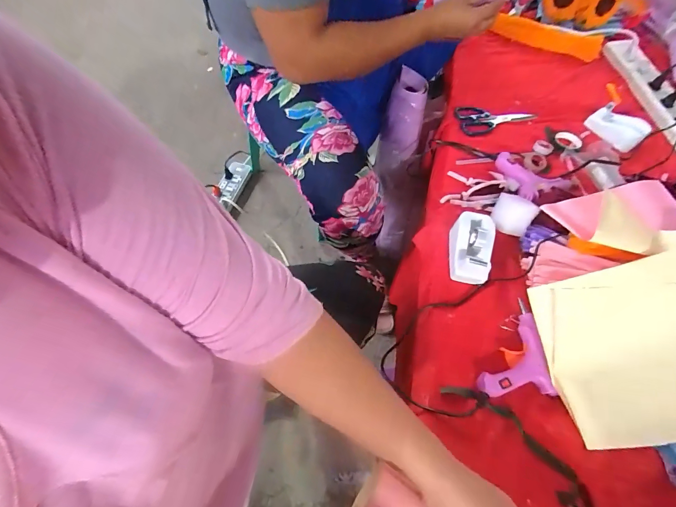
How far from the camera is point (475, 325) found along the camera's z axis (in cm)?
46.1

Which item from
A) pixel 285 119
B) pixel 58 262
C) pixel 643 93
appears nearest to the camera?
pixel 58 262

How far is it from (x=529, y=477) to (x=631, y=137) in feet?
2.210

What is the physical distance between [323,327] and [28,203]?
0.204m

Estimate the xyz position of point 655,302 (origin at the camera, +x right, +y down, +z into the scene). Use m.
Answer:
(0.398, 0.061, 0.421)

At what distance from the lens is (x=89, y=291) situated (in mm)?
163

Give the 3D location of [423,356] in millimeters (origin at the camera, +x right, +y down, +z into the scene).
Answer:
(111, 134, 438)

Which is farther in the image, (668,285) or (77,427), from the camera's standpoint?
(668,285)

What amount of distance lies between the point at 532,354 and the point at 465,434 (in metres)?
0.138

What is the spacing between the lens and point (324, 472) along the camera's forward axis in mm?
786

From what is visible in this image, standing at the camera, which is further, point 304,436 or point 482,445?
point 304,436

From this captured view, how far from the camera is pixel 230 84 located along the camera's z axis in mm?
722

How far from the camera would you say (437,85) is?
0.831 m

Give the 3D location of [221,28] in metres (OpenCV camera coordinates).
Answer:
(-0.228, -0.441, 0.660)

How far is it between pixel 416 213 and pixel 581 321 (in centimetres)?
50.5

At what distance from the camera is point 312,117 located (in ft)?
2.068

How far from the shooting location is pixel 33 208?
138 mm

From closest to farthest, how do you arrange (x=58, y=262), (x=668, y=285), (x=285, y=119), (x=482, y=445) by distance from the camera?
(x=58, y=262)
(x=482, y=445)
(x=668, y=285)
(x=285, y=119)

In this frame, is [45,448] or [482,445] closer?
[45,448]

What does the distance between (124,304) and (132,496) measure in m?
0.114

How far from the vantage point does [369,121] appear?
0.723 m

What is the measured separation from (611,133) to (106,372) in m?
0.903

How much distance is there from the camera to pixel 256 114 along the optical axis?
671 millimetres
